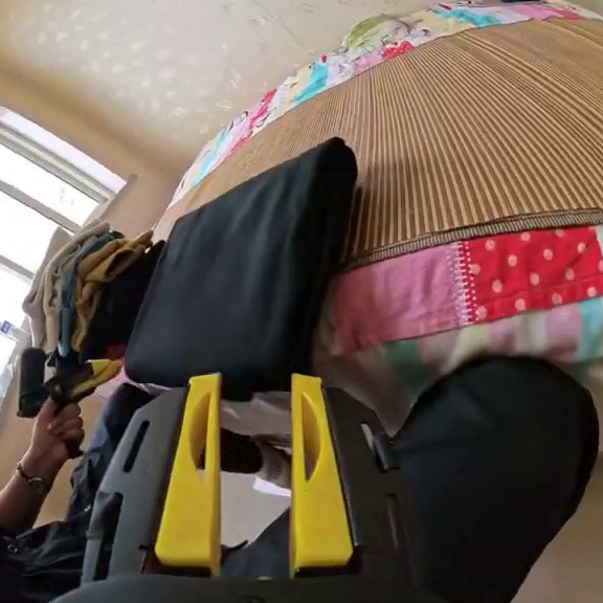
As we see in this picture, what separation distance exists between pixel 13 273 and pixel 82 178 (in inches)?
34.84

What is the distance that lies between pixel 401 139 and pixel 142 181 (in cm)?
213.5

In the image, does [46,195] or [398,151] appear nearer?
[398,151]

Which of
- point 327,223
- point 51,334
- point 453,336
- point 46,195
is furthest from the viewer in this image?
point 46,195

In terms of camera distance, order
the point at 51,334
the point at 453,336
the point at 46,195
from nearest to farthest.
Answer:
the point at 453,336 → the point at 51,334 → the point at 46,195

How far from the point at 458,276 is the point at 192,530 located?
23.8cm

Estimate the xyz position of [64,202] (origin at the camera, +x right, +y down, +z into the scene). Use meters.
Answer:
(-1.636, -0.848, 1.667)

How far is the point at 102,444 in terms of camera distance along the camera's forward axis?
43.1 cm

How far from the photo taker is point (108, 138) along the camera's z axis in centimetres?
179.8

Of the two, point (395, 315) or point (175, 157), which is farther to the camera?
point (175, 157)

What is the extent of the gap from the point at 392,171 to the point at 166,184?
7.216 ft

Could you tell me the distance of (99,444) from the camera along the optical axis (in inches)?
17.07

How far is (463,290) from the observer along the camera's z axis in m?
0.21

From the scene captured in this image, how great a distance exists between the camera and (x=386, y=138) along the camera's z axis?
1.389 feet

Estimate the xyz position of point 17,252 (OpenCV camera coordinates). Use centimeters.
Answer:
(-175.8, -46.3, 132.7)

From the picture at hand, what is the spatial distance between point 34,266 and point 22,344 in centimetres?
54.1

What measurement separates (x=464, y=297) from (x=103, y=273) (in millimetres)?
679

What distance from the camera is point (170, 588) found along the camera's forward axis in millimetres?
31

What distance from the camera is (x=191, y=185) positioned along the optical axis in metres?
1.35

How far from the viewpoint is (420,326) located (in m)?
0.22

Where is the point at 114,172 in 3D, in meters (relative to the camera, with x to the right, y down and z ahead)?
(-1.275, -1.031, 1.803)

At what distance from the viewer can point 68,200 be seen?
1693 mm

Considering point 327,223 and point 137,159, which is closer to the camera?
point 327,223
